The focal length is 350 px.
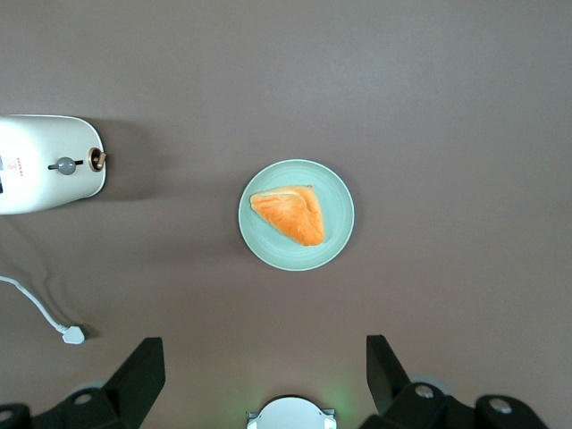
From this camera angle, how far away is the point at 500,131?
57.6 centimetres

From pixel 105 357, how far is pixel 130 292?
0.529 feet

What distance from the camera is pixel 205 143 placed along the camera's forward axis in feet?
1.922

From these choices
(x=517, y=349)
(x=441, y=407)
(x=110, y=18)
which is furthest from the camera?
(x=517, y=349)

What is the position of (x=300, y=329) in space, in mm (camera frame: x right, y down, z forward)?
(21, 224, 675)

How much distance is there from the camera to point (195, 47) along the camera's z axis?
0.547 m

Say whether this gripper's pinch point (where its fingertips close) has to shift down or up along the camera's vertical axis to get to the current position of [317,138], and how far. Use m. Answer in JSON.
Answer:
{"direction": "up", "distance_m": 0.182}

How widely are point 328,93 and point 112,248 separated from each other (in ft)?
1.567

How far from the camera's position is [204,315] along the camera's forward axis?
2.196ft

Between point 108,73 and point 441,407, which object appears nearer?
point 441,407

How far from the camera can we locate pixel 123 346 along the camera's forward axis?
69.0 centimetres

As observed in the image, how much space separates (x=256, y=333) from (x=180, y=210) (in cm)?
28.3

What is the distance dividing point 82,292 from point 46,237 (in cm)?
12.3

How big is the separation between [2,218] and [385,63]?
0.729 metres

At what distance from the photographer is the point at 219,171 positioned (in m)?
0.597

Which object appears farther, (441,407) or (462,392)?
(462,392)

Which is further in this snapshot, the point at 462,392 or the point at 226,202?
the point at 462,392

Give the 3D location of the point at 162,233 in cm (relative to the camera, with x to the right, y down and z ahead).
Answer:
(-23.3, 3.4, 62.8)

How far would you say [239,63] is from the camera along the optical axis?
1.812 feet

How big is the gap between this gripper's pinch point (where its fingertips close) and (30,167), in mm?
446

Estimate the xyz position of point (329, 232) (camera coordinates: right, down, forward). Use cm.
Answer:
(6.9, 3.1, 61.1)

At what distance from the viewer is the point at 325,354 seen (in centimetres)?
68.8

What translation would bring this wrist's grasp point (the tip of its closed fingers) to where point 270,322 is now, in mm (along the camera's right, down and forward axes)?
(-29, 156, 517)

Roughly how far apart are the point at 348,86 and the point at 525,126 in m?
0.308

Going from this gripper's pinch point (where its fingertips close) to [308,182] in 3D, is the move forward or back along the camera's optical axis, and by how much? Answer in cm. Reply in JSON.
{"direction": "forward", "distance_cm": 43.9}

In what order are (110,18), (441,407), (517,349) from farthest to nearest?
(517,349), (110,18), (441,407)

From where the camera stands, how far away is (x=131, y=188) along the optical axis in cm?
60.7
